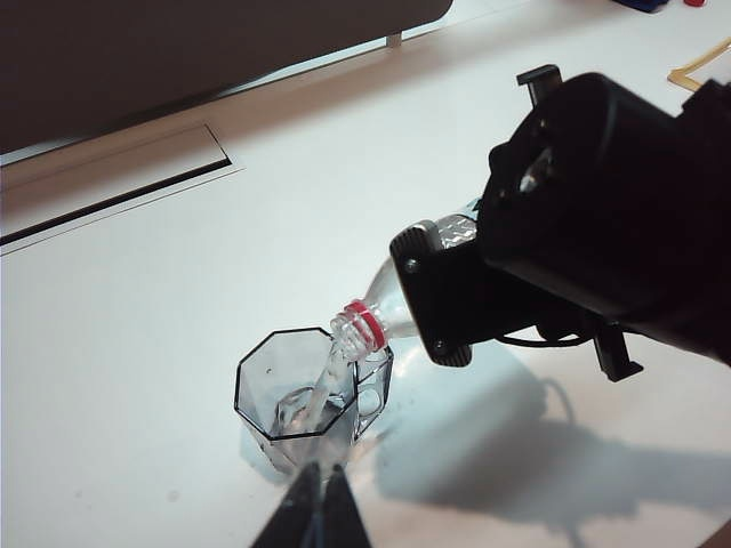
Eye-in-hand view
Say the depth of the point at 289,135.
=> 66.2 cm
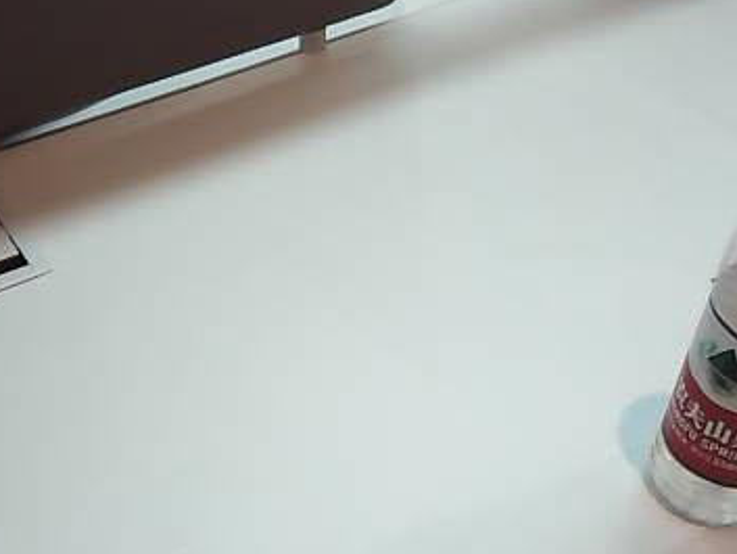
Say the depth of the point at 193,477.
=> 50.4 cm
